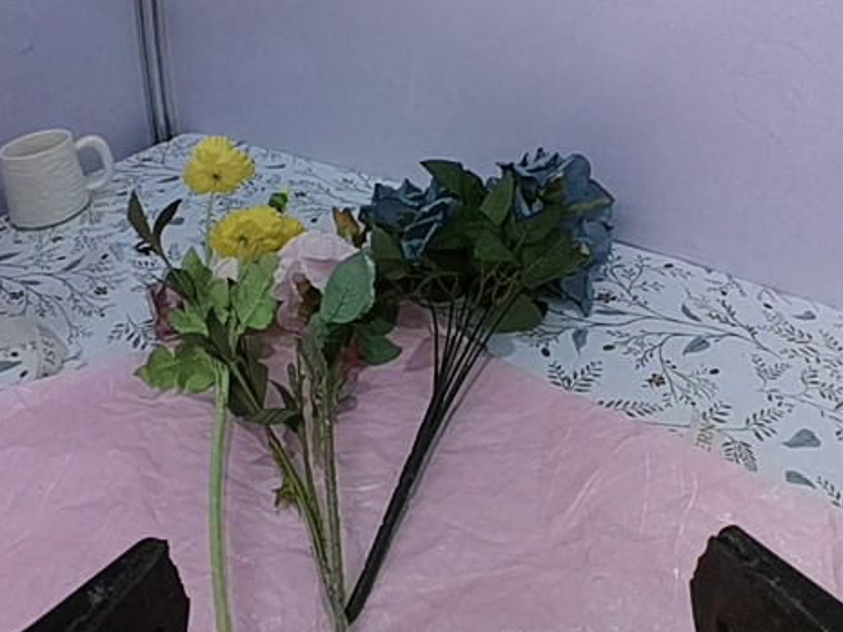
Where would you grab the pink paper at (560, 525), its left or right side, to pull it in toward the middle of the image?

Left.

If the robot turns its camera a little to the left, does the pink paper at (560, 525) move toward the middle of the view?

No.

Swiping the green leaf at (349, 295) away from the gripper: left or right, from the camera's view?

Left.

